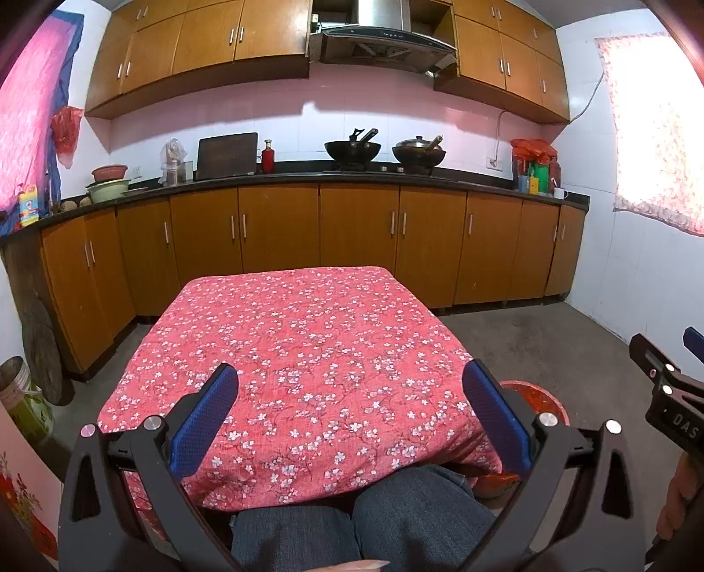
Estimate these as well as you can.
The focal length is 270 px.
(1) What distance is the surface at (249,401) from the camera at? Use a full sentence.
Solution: In this image, the depth of the surface at (249,401) is roughly 0.29 m.
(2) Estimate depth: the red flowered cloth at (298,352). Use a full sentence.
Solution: From where the picture was taken, the red flowered cloth at (298,352) is about 0.39 m away.
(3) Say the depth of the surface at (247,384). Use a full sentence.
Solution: The camera sees the surface at (247,384) at a depth of 0.31 m.
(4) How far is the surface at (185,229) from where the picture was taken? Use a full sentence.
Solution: From the viewpoint of this photo, the surface at (185,229) is 1.13 m away.
